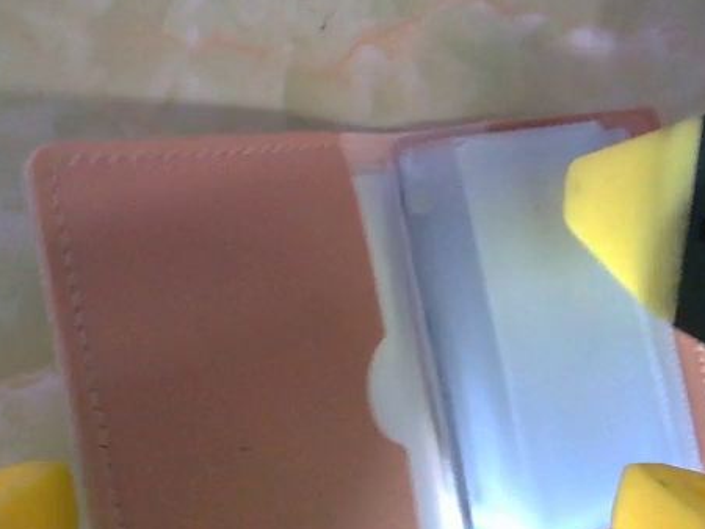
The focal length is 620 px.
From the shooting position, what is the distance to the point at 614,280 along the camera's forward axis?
14.7cm

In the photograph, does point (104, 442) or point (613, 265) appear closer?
point (104, 442)

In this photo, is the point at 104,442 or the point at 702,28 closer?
the point at 104,442

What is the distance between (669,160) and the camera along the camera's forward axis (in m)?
0.104

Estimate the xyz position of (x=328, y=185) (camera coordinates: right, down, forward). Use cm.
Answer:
(-0.5, -1.7, 12.9)

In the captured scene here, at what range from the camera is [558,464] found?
134mm

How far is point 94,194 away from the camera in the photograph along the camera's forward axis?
10.4cm

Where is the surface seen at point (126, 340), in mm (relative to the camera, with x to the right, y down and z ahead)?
(-38, 13, 103)

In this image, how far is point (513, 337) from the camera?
13.3 cm

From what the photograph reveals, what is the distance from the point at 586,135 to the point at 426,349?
65 millimetres

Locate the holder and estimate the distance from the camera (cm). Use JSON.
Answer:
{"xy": [212, 388], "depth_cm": 10.8}

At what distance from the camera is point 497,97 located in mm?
154

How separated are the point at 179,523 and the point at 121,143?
0.218 ft

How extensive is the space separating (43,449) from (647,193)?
0.118 m

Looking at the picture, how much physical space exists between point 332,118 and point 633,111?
0.088 meters

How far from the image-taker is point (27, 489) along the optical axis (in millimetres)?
81

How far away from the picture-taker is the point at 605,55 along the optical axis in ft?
0.552

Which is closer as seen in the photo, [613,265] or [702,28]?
[613,265]
